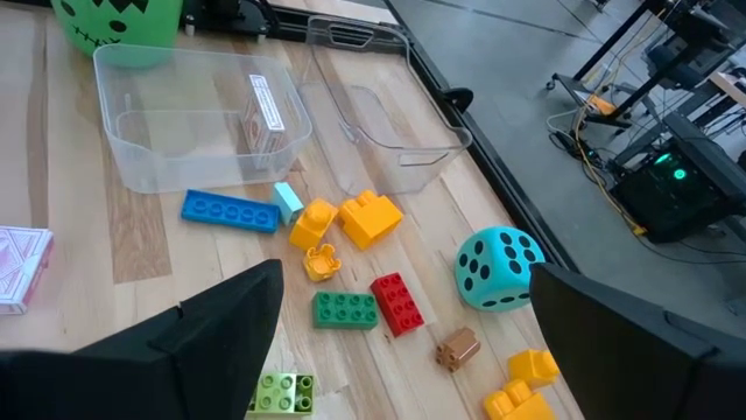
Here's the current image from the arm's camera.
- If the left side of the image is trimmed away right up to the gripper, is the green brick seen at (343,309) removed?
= yes
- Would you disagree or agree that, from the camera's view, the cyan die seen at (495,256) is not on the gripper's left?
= agree
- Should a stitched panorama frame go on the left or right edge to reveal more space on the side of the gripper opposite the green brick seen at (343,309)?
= right
